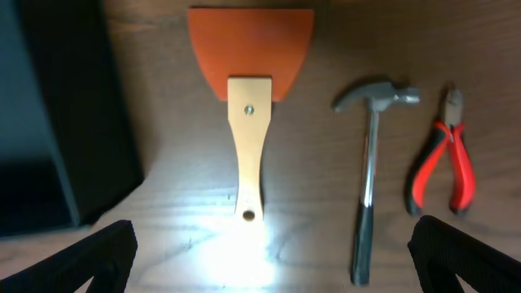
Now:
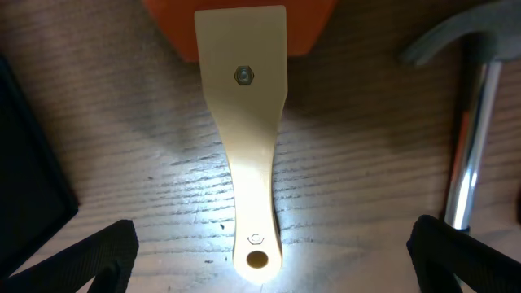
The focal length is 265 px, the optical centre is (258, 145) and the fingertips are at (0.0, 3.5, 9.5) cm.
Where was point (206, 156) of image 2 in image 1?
[224, 152]
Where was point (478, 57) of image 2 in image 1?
[369, 109]
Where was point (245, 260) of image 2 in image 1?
[241, 215]
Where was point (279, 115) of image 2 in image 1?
[266, 131]
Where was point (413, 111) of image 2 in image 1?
[341, 135]
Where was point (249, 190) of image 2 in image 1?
[247, 172]
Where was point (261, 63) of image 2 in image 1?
[258, 105]
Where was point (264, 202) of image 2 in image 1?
[255, 181]
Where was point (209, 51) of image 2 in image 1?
[234, 97]
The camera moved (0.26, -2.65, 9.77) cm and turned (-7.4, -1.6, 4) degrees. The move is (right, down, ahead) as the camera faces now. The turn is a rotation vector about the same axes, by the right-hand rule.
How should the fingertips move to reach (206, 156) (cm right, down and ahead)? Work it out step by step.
Match in image 1: (224, 152)
Lens distortion: small
Corrected for the turn = (224, 152) rotated by (7.4, 1.6, -4) degrees = (231, 120)
Disparity in y = 120 - 156 = -36 px
Pixels from centre = 120 - 145 = -25 px
Depth = (focal length * move down - pixels from centre * move ahead) / disparity = (265 * (-2.65) - (-25) * 9.77) / (-36) = (-702.25 - (-244.25)) / (-36) = -458 / (-36) = 12.7 cm
Right of the camera = (x - centre x) * depth / focal length = (206 - 258) * 12.7 / 265 = -2.5 cm
Down from the camera = (y - centre y) * depth / focal length = (156 - 145) * 12.7 / 265 = 0.5 cm
Offset = (right, down, depth) - fingertips = (-2.5, 0.5, 12.7) - (0.0, 3.5, 9.5) = (-2.5, -3.0, 3.2) cm
Would the fingertips close on that exact spot? no
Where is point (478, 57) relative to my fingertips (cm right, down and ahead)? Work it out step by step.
Match in image 1: (369, 109)
Lens distortion: small
Corrected for the turn = (369, 109) rotated by (7.4, 1.6, -4) degrees = (377, 64)
Disparity in x = 377 - 478 = -101 px
Pixels from centre = 377 - 258 = 119 px
Depth = (focal length * move right - pixels from centre * move ahead) / disparity = (265 * 0.26 - 119 * 9.77) / (-101) = (68.9 - 1162.63) / (-101) = -1093.73 / (-101) = 10.8 cm
Right of the camera = (x - centre x) * depth / focal length = (478 - 258) * 10.8 / 265 = 9.0 cm
Down from the camera = (y - centre y) * depth / focal length = (57 - 145) * 10.8 / 265 = -3.6 cm
Offset = (right, down, depth) - fingertips = (9.0, -3.6, 10.8) - (0.0, 3.5, 9.5) = (9.0, -7.1, 1.3) cm
Would the fingertips close on that exact spot? no
